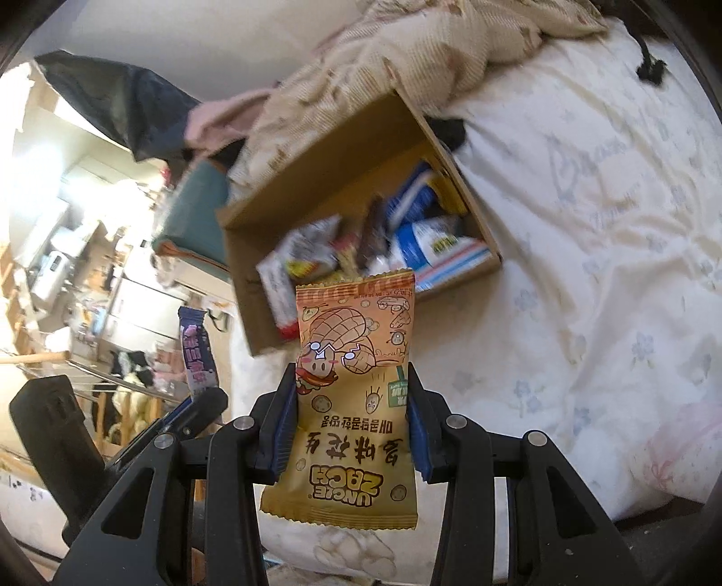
Prompt: What's the distance between pixel (273, 166) and the orange peanut snack packet at (357, 361)? [inches]
Response: 27.4in

Prompt: Looking at this photo, what's the depth of the orange peanut snack packet at (357, 361)? [inches]
Response: 4.0in

Prompt: 5in — is pixel (428, 336) closer than that to the camera?
Response: no

Prompt: Along the viewing direction, how far away is pixel (498, 235)? [inches]
Response: 9.7in

Prompt: What's the distance from my viewpoint to pixel (354, 231)? [inches]
Response: 13.5in

Prompt: What distance separates pixel (273, 166) from the camera? [inches]
Response: 25.7in

